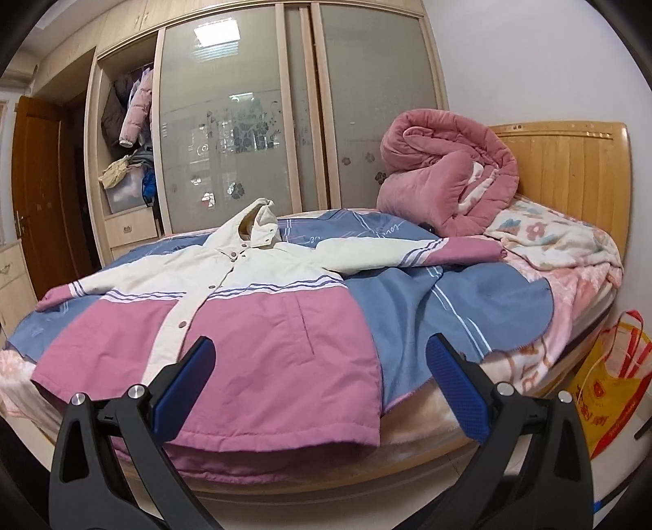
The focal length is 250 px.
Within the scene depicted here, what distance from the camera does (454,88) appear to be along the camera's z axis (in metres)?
1.132

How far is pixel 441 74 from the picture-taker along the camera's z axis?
117.7 cm

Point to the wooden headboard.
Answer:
(571, 163)

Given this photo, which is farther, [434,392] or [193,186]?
[193,186]

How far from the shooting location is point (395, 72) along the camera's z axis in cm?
117.3

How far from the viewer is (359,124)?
126.4 cm

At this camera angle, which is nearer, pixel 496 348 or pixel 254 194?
pixel 496 348

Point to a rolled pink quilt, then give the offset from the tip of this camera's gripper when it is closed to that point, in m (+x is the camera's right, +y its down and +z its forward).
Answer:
[444, 179], offset (0.427, -0.337, 0.644)

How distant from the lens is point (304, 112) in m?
1.213

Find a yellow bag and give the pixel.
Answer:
(611, 383)

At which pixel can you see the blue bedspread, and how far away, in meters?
(469, 302), 0.358 meters

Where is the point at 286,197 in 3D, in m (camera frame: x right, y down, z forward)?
(-0.202, -0.373, 1.334)

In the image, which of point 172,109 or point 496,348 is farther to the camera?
point 172,109

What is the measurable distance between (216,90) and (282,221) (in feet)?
2.873

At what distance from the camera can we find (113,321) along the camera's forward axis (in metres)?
0.318

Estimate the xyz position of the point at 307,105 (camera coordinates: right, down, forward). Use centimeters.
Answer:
(-8.6, -89.7, 120.5)

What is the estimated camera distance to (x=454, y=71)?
3.449 ft

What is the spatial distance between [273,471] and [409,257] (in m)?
0.432

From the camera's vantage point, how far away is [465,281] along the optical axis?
41.2cm

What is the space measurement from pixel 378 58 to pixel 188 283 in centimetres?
159.7

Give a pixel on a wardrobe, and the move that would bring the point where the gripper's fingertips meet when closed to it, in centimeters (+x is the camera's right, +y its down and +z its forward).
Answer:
(253,122), offset (-38.0, -80.8, 103.6)

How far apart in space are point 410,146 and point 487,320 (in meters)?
0.806
